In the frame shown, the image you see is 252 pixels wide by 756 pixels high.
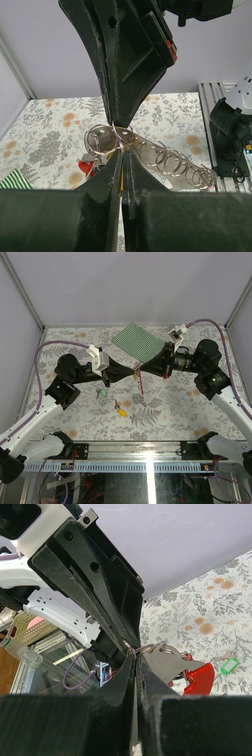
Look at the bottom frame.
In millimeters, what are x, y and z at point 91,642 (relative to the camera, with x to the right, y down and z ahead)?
(-90, 34, 547)

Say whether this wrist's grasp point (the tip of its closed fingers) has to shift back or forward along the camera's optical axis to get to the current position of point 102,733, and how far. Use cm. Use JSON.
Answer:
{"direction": "back", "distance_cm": 11.4}

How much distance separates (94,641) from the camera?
21.64 inches

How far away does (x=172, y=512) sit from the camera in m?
0.654

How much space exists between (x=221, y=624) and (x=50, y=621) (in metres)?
0.464

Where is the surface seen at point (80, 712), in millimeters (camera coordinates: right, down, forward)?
(-7, 13, 33)

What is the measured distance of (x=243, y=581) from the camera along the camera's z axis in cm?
62.0

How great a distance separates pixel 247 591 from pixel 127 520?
434 mm

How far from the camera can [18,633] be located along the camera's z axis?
1.149 m

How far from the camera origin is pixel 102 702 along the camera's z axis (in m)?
0.035

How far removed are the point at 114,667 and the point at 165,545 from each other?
0.462 m

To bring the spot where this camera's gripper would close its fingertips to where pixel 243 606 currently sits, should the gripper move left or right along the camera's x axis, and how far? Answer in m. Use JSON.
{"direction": "right", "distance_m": 0.328}

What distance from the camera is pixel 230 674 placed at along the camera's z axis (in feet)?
1.541

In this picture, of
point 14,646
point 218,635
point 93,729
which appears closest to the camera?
point 93,729

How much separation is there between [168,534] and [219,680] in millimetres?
508

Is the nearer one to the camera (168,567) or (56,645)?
(168,567)

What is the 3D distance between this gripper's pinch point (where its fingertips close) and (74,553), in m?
0.103

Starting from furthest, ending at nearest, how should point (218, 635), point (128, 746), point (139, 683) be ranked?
point (218, 635)
point (139, 683)
point (128, 746)

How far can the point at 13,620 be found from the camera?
3.831 ft

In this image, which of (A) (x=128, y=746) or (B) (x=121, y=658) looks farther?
(B) (x=121, y=658)

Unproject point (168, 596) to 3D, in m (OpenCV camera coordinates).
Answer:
(0.158, -0.124, 0.758)

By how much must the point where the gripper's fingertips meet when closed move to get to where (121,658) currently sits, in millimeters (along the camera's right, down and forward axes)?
(-21, 66, 476)

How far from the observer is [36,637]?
1042 millimetres

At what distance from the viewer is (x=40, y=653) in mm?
973

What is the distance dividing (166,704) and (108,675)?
65.5cm

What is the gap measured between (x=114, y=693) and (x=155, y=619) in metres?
0.649
